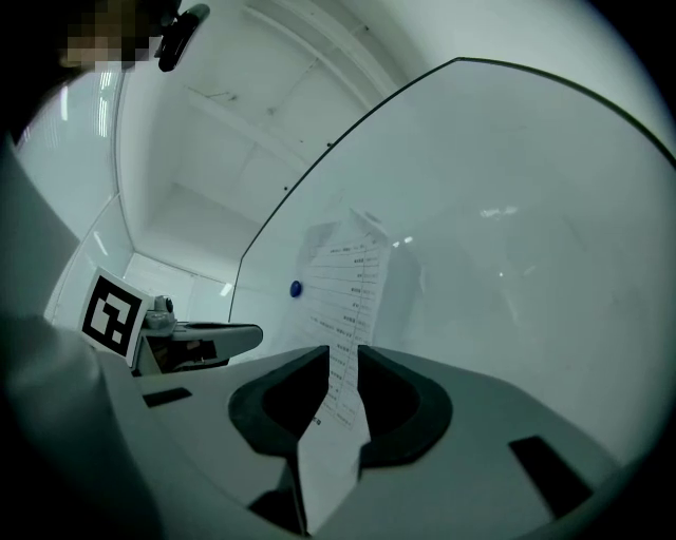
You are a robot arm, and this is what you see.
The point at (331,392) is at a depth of 0.149 m.
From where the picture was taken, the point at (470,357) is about 0.082 m away.
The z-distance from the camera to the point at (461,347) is 0.089 m.
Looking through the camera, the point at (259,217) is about 2.937 m away.
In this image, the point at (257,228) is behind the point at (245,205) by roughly 0.437 m.
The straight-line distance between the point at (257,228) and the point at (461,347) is 3.603 m.
